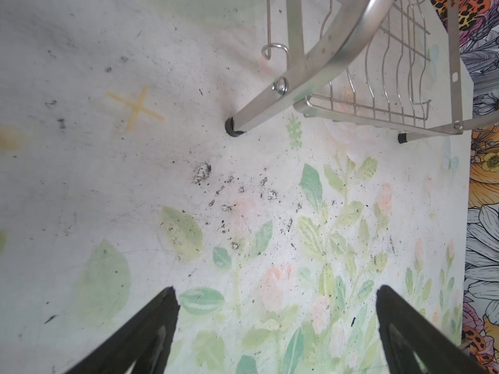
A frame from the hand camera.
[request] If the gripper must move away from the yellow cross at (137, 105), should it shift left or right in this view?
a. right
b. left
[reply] a
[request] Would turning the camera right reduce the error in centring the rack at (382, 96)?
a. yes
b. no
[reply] a
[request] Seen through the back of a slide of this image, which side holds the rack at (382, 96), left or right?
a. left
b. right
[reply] a
